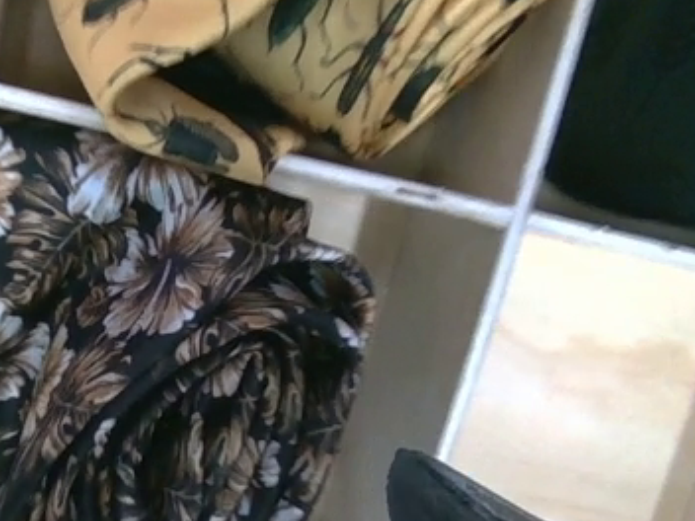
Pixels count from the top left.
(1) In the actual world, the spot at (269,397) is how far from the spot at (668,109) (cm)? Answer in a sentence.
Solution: The spot at (269,397) and the spot at (668,109) sit about 10.4 centimeters from each other.
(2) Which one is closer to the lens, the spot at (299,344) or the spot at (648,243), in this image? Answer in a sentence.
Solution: Of the spot at (299,344) and the spot at (648,243), nearest the camera position is the spot at (299,344).
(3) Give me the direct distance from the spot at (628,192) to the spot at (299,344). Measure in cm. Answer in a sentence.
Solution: The spot at (628,192) and the spot at (299,344) sit about 9.5 centimeters from each other.
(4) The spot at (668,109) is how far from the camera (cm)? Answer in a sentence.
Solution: Seen from the camera, the spot at (668,109) lies at a depth of 19.9 centimeters.
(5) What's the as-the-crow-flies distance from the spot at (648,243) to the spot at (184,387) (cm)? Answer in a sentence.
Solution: The distance from the spot at (648,243) to the spot at (184,387) is 10.4 centimeters.
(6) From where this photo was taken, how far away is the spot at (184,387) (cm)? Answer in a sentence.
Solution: The spot at (184,387) is at a depth of 15.8 centimeters.
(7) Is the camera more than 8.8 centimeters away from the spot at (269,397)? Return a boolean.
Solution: True
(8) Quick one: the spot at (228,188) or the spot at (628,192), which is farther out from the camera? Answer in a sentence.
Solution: Comparing how far the spot at (628,192) and the spot at (228,188) are from the camera, the farther is the spot at (628,192).
